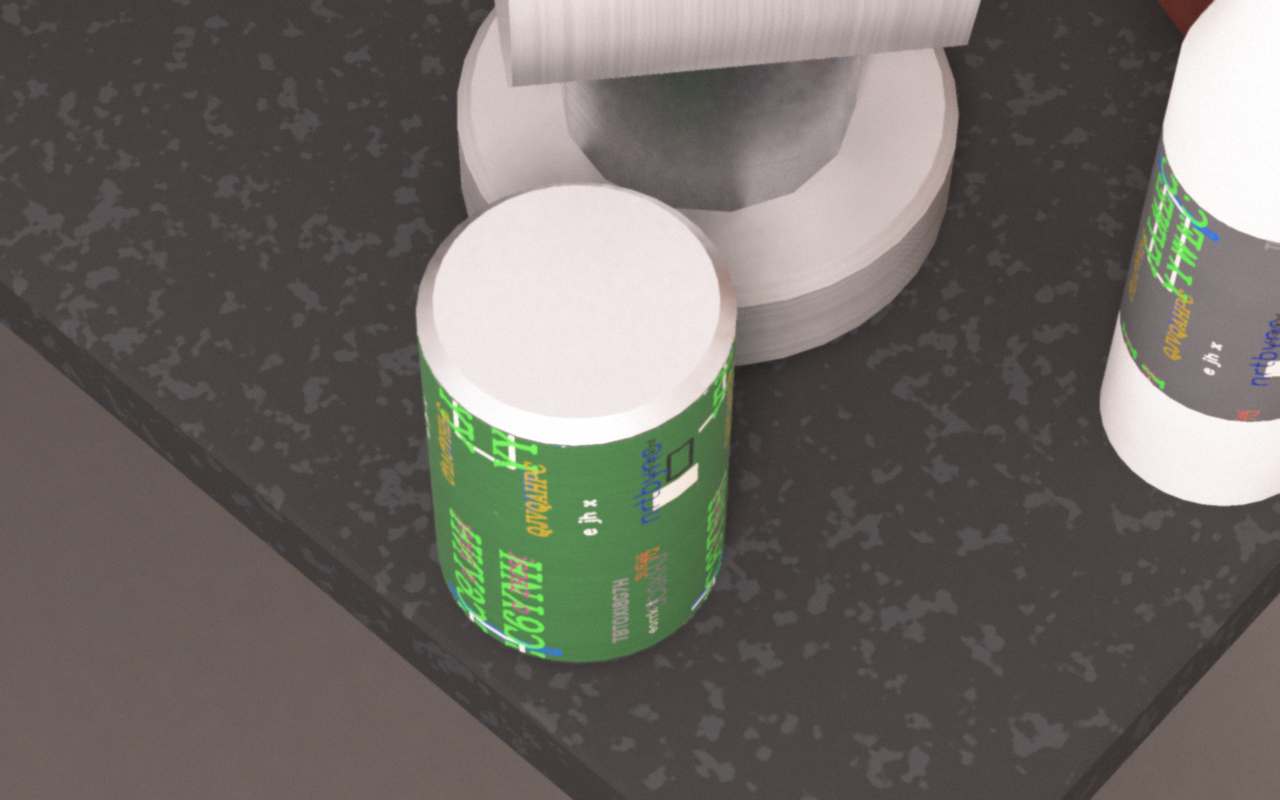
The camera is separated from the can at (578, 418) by 69 centimetres.
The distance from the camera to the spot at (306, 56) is 89 centimetres.
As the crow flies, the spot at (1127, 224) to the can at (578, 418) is 23 centimetres.
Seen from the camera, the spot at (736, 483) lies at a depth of 81 centimetres.
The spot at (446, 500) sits 75 centimetres from the camera.
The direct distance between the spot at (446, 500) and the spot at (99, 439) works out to 113 centimetres.
